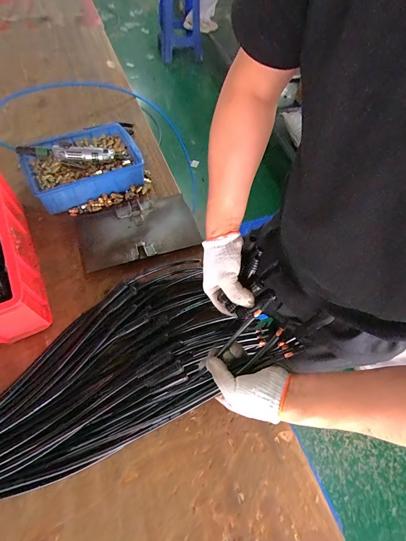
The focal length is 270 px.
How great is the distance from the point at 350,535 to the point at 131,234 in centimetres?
135.9

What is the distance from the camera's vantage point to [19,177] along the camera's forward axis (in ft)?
2.53

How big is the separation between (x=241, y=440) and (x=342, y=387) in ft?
0.82

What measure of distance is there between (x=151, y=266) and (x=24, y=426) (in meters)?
0.39

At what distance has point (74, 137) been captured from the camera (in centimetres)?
76.5

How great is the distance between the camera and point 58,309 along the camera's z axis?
60.0 centimetres

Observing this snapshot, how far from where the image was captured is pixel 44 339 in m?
0.57

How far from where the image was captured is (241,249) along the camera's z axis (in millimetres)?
451

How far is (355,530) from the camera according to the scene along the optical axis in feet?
3.35

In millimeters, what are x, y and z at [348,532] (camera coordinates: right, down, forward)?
(550, 990, 1017)

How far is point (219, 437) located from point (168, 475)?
0.11m

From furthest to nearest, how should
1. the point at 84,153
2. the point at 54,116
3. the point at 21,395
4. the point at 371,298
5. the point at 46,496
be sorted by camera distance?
the point at 54,116
the point at 84,153
the point at 21,395
the point at 46,496
the point at 371,298

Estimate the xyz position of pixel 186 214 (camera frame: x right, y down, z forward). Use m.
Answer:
(-0.045, -0.155, 0.745)

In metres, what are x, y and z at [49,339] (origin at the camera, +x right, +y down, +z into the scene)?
(-0.326, 0.147, 0.571)

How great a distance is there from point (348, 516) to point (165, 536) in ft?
3.33

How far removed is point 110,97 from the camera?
3.136 ft

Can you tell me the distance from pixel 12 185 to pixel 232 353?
2.476 feet

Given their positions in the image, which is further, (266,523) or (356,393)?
(266,523)

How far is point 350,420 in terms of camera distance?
33.0cm

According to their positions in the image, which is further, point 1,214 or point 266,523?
point 1,214

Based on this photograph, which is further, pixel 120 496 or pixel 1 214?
pixel 1 214

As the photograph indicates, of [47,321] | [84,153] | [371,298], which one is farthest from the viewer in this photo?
[84,153]

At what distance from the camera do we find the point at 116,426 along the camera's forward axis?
1.523ft
